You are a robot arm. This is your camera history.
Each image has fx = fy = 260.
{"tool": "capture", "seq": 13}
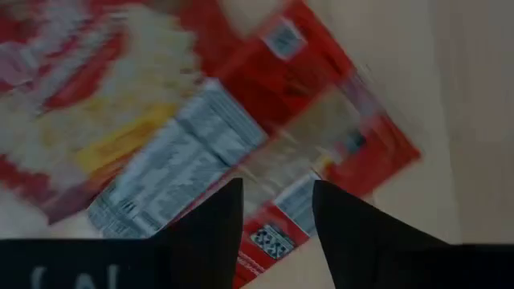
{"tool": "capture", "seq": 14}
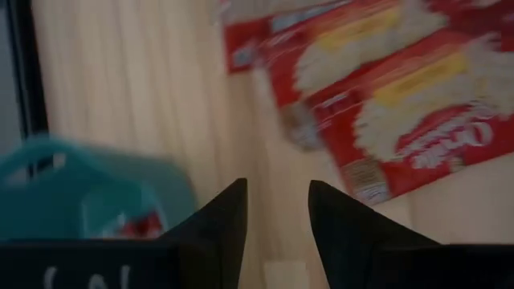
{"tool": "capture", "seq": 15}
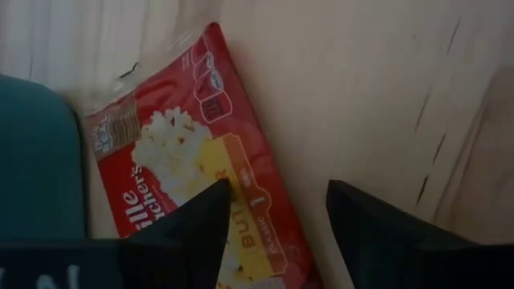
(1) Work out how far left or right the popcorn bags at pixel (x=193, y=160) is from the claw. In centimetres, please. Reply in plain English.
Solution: Probably 4.0 cm to the left.
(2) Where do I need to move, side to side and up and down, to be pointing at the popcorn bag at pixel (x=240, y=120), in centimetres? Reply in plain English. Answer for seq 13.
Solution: It needs 2.0 cm to the left and 2.0 cm up.
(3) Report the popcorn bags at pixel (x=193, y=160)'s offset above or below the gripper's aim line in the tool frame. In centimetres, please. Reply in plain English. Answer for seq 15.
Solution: You need 0.9 cm up.
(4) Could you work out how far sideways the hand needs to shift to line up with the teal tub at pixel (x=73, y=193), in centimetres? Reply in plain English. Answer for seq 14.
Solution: 20.9 cm to the left to line up with the teal tub at pixel (x=73, y=193).
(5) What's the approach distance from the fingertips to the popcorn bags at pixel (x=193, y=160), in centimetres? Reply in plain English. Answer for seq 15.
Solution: About 1.1 cm.
